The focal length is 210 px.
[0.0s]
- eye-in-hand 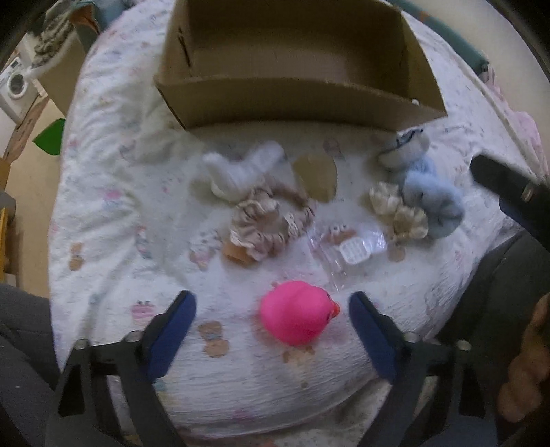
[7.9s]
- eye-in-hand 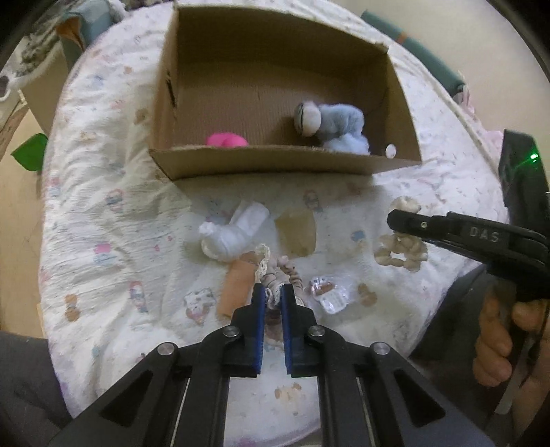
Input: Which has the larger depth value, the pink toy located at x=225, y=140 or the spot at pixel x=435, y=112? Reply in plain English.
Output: The spot at pixel x=435, y=112 is further away.
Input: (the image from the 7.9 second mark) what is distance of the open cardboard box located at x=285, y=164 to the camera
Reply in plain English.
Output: Approximately 19.4 cm.
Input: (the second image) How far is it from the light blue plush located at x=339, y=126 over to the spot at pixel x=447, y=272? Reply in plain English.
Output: It comes to 26.2 cm.
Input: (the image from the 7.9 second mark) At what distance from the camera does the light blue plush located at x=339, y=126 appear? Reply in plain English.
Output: Somewhere near 21.1 cm.
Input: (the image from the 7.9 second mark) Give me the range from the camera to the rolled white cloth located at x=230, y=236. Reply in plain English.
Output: Its depth is about 17.3 cm.
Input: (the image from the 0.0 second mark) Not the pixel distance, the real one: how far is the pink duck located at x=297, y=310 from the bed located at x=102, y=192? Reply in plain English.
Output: About 20.5 cm apart.
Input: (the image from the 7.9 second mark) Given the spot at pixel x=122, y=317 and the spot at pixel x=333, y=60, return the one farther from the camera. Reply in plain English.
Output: I'd go with the spot at pixel x=333, y=60.
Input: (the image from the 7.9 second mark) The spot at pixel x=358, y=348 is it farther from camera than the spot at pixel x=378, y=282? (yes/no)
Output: no
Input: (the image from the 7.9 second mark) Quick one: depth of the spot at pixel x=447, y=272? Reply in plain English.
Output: I'd say 23.5 cm.
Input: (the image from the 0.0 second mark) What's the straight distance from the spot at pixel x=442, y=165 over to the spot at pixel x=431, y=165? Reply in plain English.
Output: roughly 8.6 cm
